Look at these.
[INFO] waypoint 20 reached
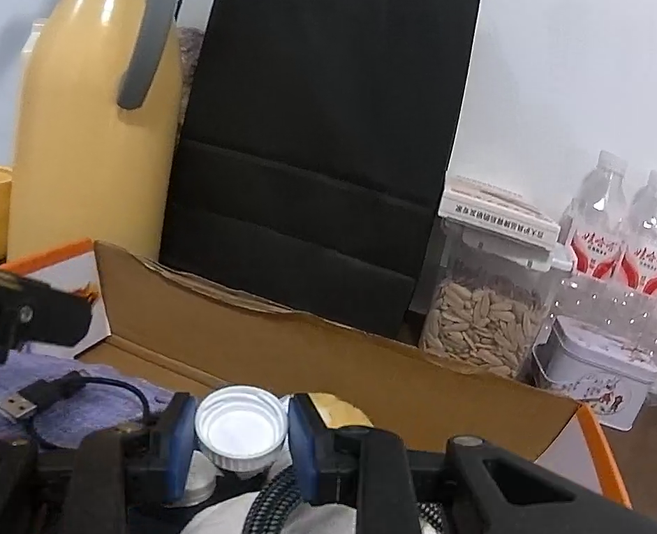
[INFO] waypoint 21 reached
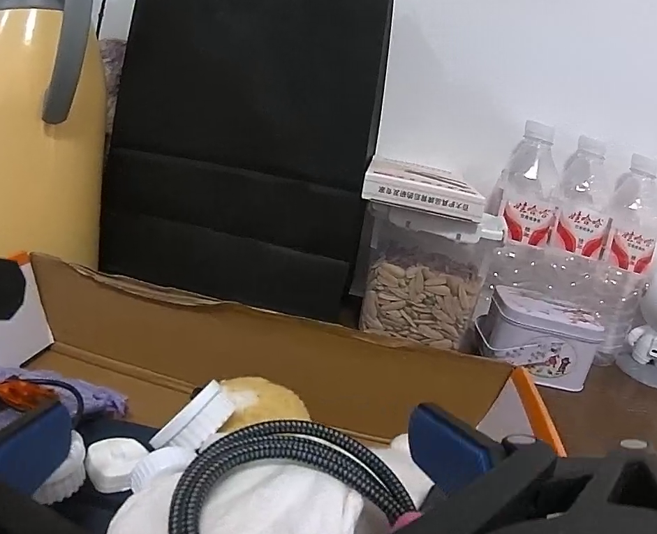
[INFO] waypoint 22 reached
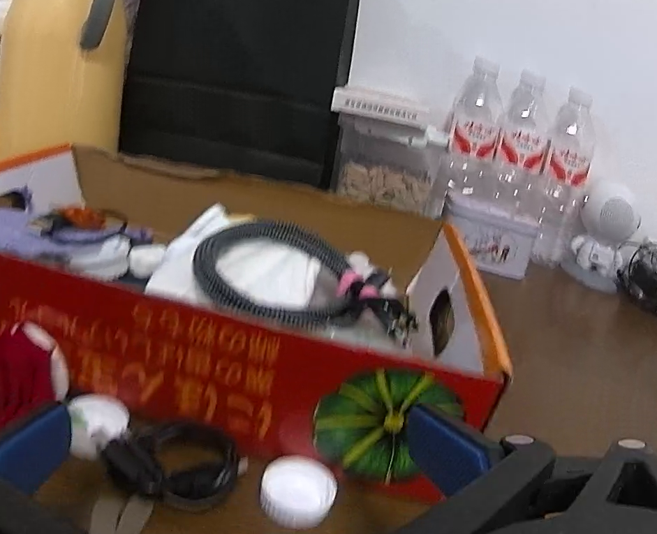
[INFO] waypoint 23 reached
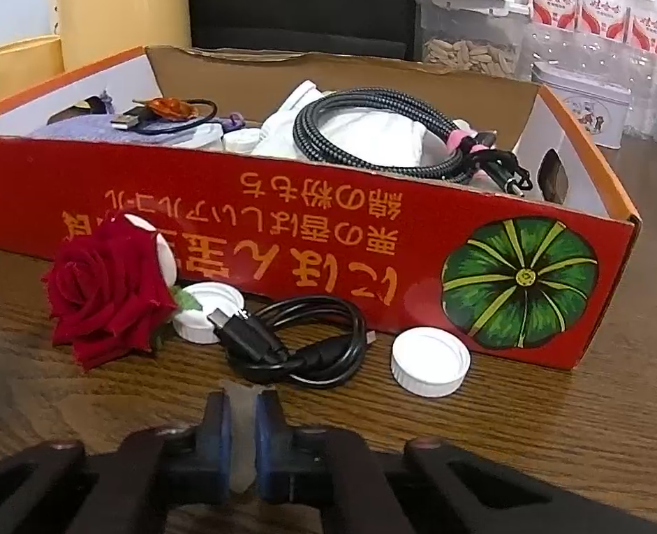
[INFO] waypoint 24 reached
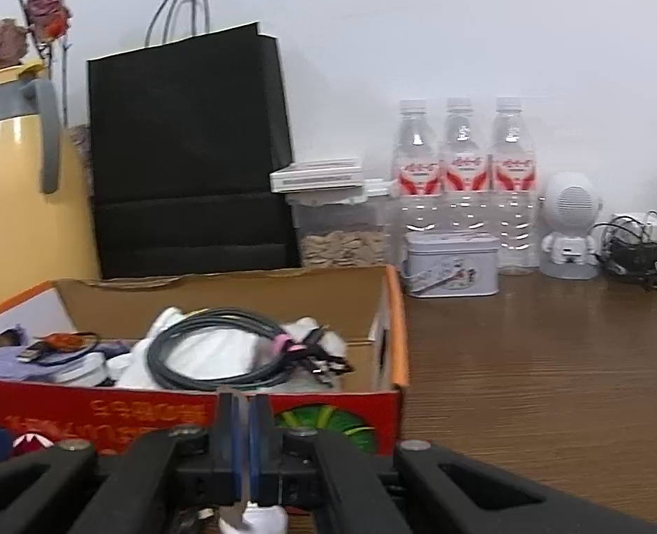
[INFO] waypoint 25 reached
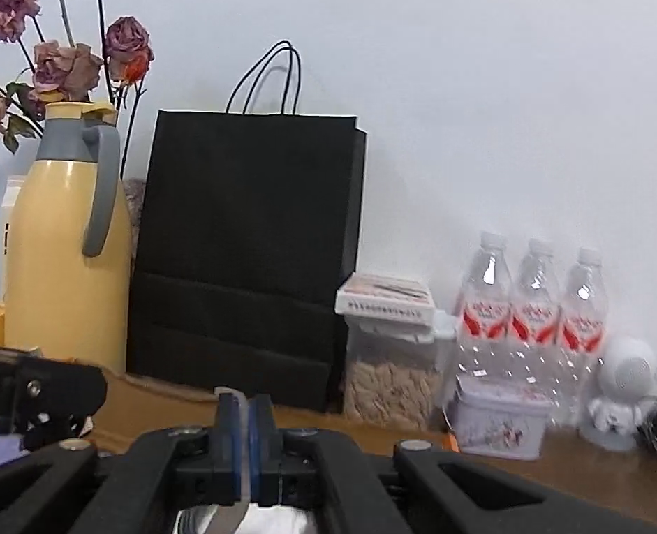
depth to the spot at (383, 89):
64.6 cm.
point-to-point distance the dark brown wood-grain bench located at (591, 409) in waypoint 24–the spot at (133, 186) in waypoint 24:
57.6 cm.
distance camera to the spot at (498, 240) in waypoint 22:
54.6 cm.
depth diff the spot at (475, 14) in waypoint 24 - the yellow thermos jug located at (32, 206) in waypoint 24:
13.1 cm.
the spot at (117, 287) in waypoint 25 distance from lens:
51.4 cm.
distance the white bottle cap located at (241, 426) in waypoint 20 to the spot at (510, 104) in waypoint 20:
48.1 cm.
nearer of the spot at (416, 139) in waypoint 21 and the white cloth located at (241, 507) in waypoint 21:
The white cloth located at (241, 507) in waypoint 21.
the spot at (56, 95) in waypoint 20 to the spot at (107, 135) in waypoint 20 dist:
5.4 cm.
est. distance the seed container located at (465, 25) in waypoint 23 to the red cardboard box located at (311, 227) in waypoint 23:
39.8 cm.
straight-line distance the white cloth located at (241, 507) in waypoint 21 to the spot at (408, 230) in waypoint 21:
31.3 cm.
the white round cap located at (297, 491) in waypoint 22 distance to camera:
19.4 cm.
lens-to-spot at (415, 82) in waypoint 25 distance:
63.8 cm.
